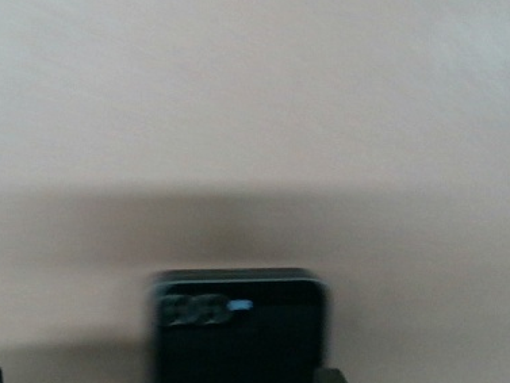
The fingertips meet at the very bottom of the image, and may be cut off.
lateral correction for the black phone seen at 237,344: Right
